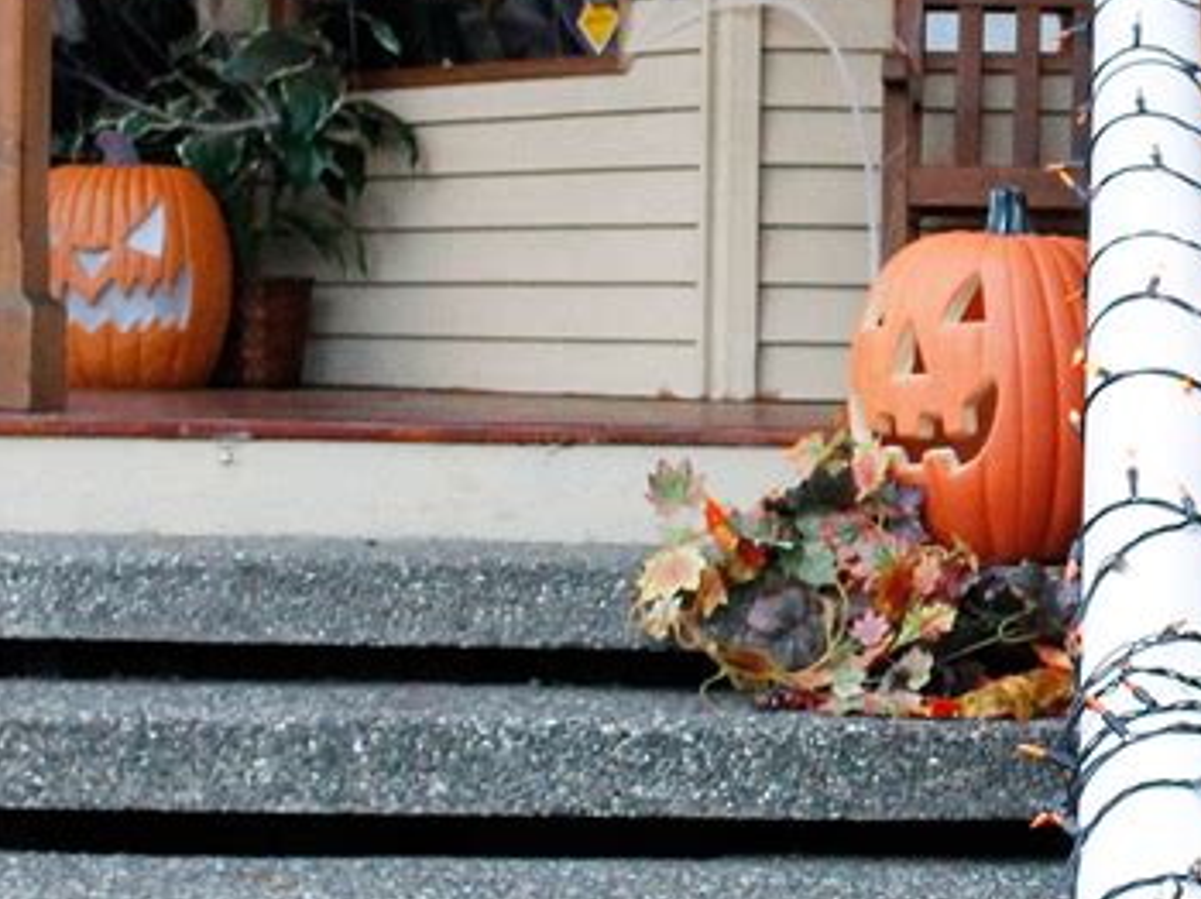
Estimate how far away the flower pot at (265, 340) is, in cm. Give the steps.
Opposite edges: (266, 275), (266, 391)
Actual span ≈ 27.6 cm
Span in pixels = 391 − 275 = 116 px
Focal length ≈ 3070 px
Distance from the camera = focal length × actual span / span in pixels = 3070 × 27.6 / 116 = 730.4 cm
